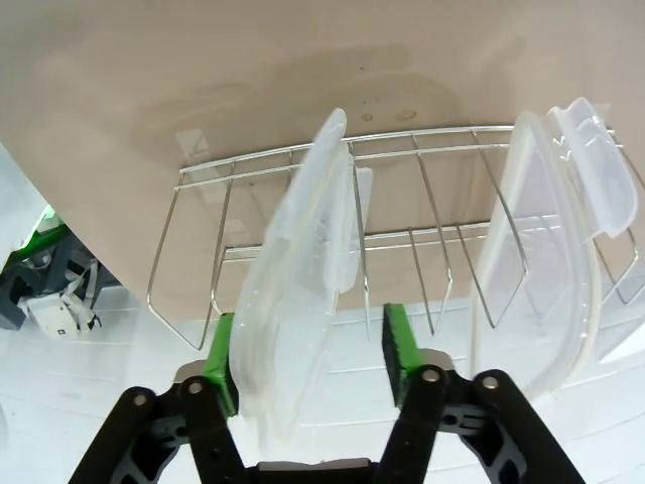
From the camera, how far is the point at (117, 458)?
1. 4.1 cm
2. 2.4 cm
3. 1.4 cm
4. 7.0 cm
4. 7.0 cm
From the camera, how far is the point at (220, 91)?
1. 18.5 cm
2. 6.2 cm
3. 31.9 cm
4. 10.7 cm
1. 18.5 cm
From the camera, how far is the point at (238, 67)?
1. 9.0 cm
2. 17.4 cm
2. 17.4 cm
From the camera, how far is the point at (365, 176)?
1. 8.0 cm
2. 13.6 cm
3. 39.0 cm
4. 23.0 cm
4. 23.0 cm
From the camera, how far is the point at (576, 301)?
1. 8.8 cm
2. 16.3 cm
1. 8.8 cm
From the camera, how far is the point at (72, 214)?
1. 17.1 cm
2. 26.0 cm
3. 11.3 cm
2. 26.0 cm
